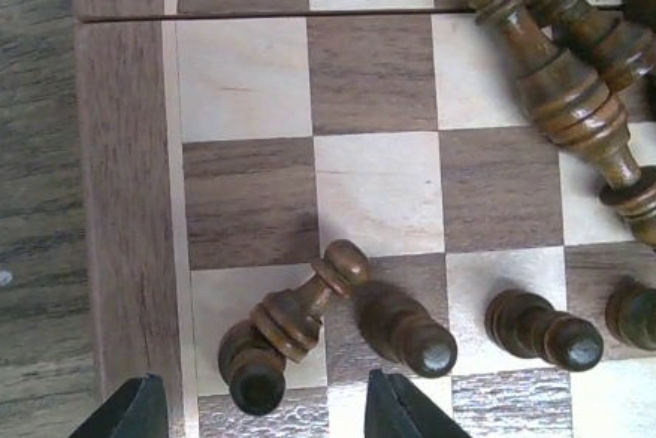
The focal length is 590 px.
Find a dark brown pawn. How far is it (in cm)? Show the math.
Pixel: (522, 322)
Endpoints: (489, 307), (599, 362)
Size in pixels = sqrt((599 - 489)^2 + (362 - 307)^2) = 123 px
Actual size: about 2.7 cm
Distance from the camera = focal length * actual size / size in pixels = 590 * 2.7 / 123 = 13.0 cm
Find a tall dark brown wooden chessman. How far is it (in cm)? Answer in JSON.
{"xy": [573, 108], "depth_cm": 12.7}
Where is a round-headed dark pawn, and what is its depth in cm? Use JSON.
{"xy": [250, 362], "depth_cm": 11.4}
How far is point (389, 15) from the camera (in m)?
0.141
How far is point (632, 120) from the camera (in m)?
0.146
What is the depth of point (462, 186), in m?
0.142
